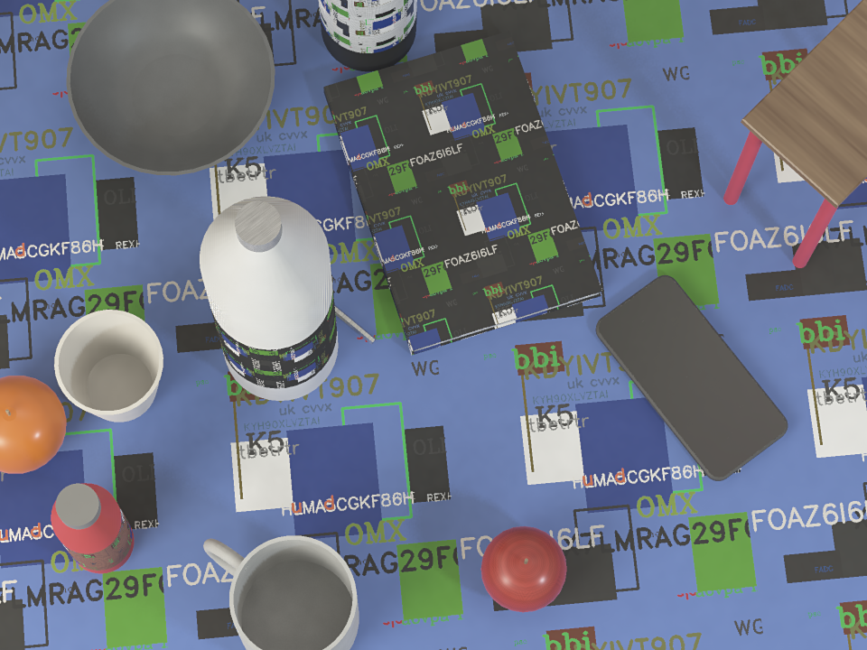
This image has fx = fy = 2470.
Point (156,357) appears at a camera distance of 1.8 m.
The bowl at (170,82) is at a depth of 1.9 m.
The phone at (691,377) is at a depth of 1.9 m.
